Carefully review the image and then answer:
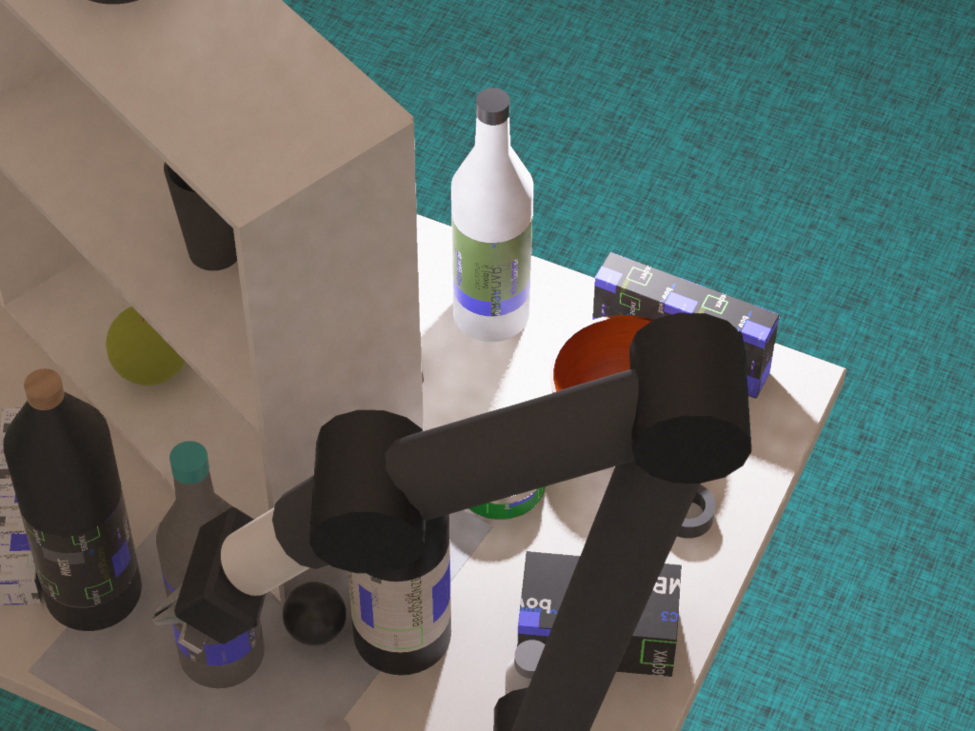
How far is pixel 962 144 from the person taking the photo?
362.8 centimetres

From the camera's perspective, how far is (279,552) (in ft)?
5.251

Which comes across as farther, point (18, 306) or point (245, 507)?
point (18, 306)

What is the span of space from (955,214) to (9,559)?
73.14 inches

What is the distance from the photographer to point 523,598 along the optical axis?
2.067 meters

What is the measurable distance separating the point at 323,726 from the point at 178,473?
317mm

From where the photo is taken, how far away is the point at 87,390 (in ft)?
7.447

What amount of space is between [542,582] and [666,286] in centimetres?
33.5

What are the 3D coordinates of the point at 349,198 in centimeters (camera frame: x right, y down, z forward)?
(-10.3, -12.5, 177.7)

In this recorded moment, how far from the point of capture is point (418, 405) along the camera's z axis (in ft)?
6.724

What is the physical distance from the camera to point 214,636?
166.1 centimetres

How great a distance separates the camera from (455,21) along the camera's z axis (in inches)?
149.07

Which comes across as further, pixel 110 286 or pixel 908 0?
pixel 908 0

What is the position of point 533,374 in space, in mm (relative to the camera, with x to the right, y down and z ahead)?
(45, 9, 2294)

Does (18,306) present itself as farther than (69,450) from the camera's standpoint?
Yes

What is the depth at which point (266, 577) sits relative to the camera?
1.622 metres

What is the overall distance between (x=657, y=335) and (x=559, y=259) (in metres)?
1.991
